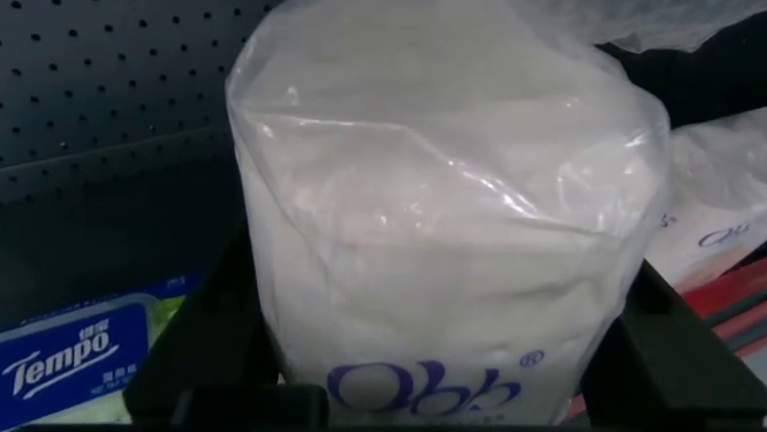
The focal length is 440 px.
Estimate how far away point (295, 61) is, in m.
0.08
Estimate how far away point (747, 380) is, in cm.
7.3
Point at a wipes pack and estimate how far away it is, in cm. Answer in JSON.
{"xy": [43, 373], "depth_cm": 26.3}
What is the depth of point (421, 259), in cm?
6.9
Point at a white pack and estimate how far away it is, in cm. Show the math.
Position in the image: (450, 137)
Opposite edges: (244, 185), (665, 185)
Size in pixels = 665 - 244 = 421 px
True size ≈ 7.1 cm
Distance from the camera = focal length * true size / size in pixels = 440 * 7.1 / 421 = 7.4 cm
